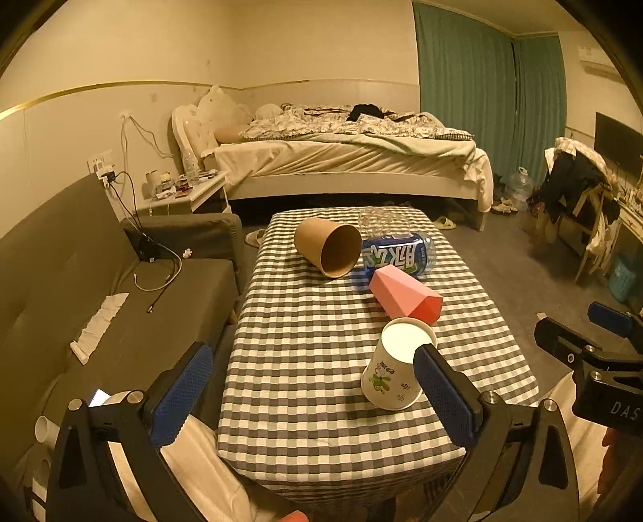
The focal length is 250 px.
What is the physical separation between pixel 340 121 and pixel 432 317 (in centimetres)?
162.4

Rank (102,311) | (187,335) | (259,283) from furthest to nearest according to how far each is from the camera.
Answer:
(102,311)
(187,335)
(259,283)

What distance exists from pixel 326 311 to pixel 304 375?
0.10 metres

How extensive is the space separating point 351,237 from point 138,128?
132.5 cm

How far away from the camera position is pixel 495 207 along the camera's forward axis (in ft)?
5.79

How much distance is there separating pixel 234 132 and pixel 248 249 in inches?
34.29

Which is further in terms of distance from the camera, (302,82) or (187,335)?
(302,82)

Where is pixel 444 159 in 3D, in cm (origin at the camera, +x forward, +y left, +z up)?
(125.7, -81.8, 71.6)

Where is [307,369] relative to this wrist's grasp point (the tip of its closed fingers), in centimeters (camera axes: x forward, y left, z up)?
(13.8, 0.6, -7.3)

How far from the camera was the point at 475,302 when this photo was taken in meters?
0.33

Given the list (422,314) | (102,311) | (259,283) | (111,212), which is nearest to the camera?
(422,314)

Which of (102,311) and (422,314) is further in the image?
(102,311)

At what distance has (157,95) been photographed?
0.97m

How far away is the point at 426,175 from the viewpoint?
1325mm

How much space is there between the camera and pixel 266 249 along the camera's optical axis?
0.47 meters

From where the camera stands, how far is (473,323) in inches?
11.65

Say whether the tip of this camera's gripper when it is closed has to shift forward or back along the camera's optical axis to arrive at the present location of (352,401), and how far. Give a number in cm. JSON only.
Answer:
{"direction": "forward", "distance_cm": 10.2}

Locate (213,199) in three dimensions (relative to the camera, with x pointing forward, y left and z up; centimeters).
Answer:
(134.6, 58.9, 44.8)

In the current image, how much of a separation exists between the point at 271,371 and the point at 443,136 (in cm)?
162.3

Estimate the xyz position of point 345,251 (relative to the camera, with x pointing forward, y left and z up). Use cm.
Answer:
(41.5, -5.6, 3.9)

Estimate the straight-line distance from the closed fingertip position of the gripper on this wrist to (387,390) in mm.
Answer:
125

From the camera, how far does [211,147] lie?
148.4cm

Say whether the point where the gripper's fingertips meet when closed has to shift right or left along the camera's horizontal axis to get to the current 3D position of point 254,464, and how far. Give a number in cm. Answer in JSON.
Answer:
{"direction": "left", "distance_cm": 5.4}

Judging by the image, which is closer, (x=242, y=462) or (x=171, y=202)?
(x=242, y=462)

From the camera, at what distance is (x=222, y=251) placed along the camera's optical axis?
850 mm

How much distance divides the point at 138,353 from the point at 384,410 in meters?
0.61

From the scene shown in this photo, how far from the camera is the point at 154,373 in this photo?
47.1 cm
